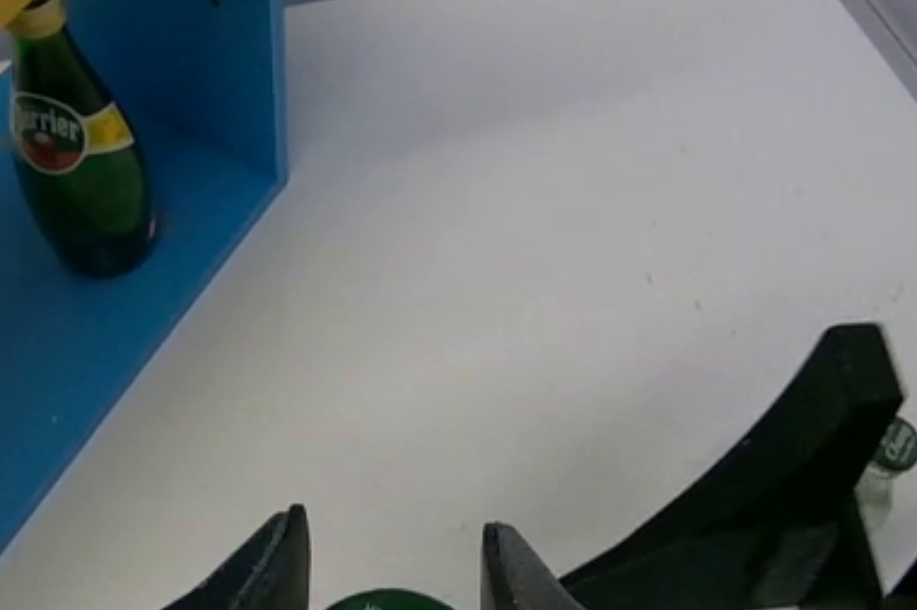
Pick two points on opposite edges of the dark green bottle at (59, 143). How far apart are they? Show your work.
Real size ≈ 5.9 cm
Opposite edges: (18, 164), (120, 113)
Size in pixels = √((120 − 18)² + (164 − 113)²) = 114 px
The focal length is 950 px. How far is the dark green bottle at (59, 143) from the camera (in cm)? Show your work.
Depth = focal length × real size ÷ size in pixels = 950 × 5.9 ÷ 114 = 49.2 cm
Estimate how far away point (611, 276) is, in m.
0.630
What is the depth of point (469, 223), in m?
0.633
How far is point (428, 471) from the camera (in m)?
0.555
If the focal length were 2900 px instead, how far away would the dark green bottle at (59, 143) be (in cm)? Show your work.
Depth = focal length × real size ÷ size in pixels = 2900 × 5.9 ÷ 114 = 150.1 cm
